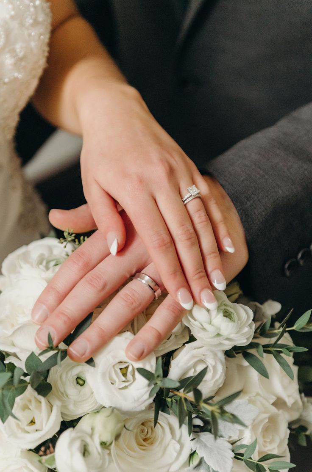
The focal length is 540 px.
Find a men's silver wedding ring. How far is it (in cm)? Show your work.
Location: (148, 283)
Opposite edges: (136, 273), (160, 294)
Span in the image = sqrt((160 - 136)^2 + (294 - 273)^2) = 32 px
Physical span ≈ 2.4 cm
Distance = focal length * physical span / span in the image = 540 * 2.4 / 32 = 40.5 cm
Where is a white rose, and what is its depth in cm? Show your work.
Location: (263, 385)
Opposite edges: (226, 368), (300, 398)
Span in the image = sqrt((300 - 226)^2 + (398 - 368)^2) = 80 px
Physical span ≈ 5.1 cm
Distance = focal length * physical span / span in the image = 540 * 5.1 / 80 = 34.4 cm
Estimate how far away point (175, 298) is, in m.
0.372
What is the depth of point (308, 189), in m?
0.440
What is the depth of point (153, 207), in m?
0.403
